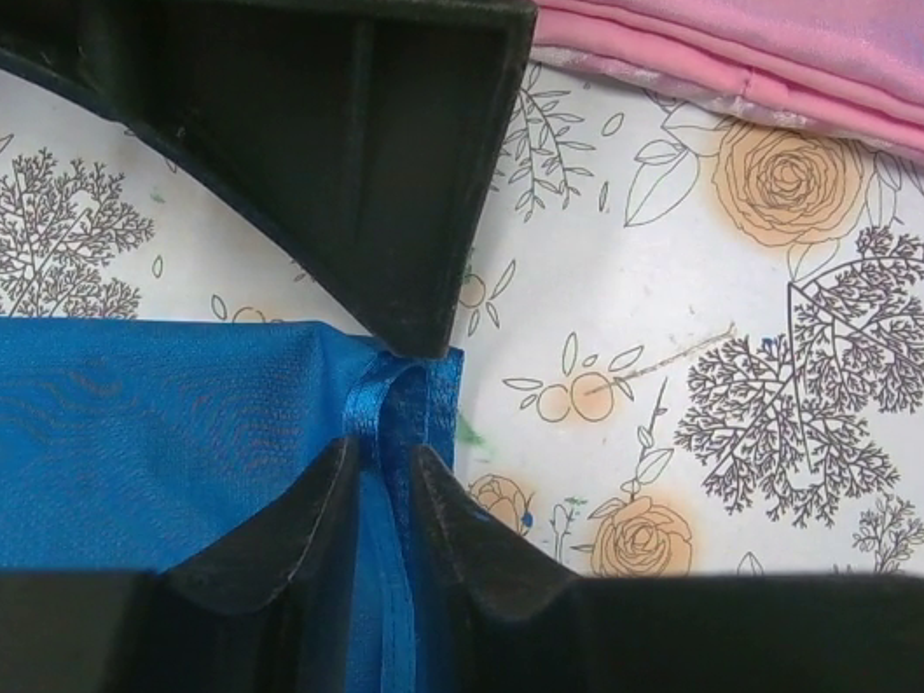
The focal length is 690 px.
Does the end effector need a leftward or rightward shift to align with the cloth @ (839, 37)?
right
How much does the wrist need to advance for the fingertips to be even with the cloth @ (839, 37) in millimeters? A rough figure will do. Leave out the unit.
81
